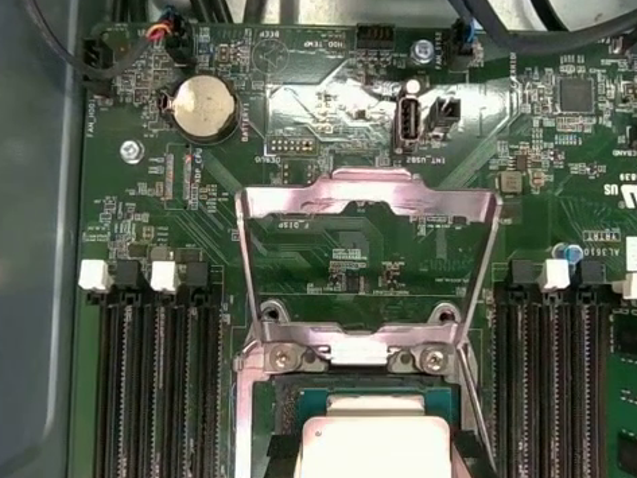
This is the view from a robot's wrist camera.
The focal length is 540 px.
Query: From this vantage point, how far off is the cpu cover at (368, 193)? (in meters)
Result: 0.119 m.
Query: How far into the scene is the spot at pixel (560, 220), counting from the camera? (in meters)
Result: 0.171 m.
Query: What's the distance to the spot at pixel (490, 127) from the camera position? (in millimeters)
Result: 174 mm.
